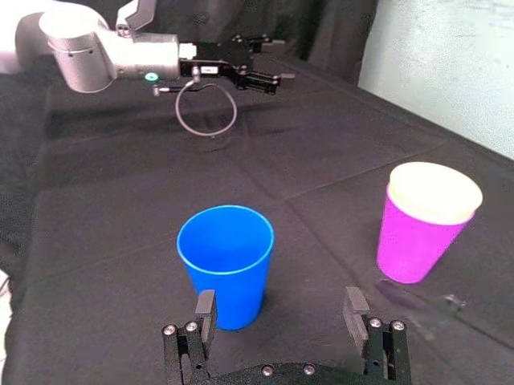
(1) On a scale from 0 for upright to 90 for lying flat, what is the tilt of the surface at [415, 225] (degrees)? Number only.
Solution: 7
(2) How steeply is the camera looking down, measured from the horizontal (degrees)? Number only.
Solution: 38
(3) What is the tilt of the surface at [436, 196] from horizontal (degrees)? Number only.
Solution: 4
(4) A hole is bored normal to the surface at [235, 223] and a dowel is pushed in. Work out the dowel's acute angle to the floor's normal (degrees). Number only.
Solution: 82
